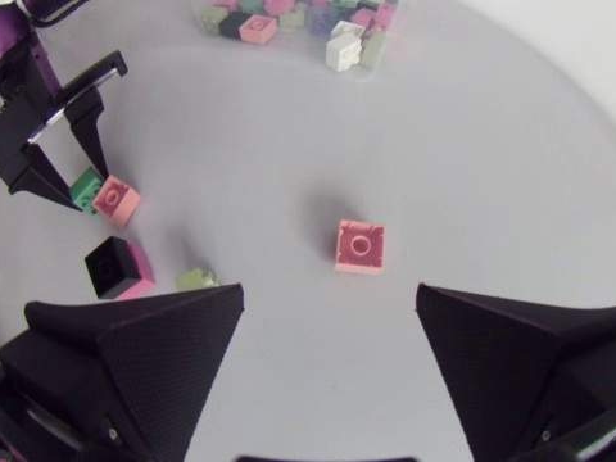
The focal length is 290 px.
Q: If a sheet slid horizontally across the camera's lens and covered the green brick at <84, 190> before the pink brick at <361, 239>, which side did it come in from, right or left?
Options: left | right
A: left
Q: A robot computes the horizontal offset from the green brick at <84, 190> to the pink brick at <361, 239> in image pixels, with x increasing rightward. Is that offset positive or negative?
Options: positive | negative
A: positive
